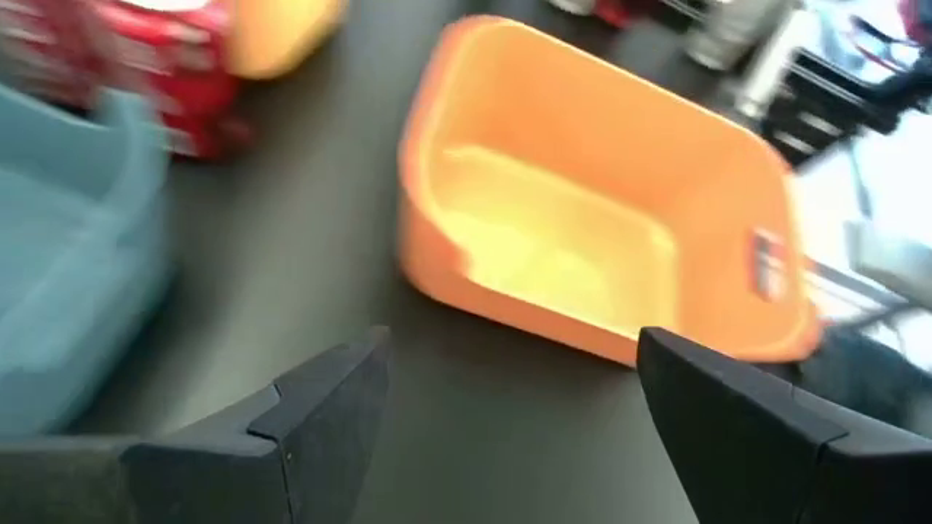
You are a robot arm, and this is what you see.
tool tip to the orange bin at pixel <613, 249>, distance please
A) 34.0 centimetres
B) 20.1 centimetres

A

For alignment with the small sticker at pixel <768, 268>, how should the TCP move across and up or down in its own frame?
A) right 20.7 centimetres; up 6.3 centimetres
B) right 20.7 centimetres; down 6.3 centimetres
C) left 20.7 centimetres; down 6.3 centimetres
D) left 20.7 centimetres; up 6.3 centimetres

B

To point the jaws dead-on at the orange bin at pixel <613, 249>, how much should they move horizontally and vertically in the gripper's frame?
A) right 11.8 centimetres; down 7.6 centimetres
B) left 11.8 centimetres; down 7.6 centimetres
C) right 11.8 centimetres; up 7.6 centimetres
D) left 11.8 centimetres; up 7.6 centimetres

A

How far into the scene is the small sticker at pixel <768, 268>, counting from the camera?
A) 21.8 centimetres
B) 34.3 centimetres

B

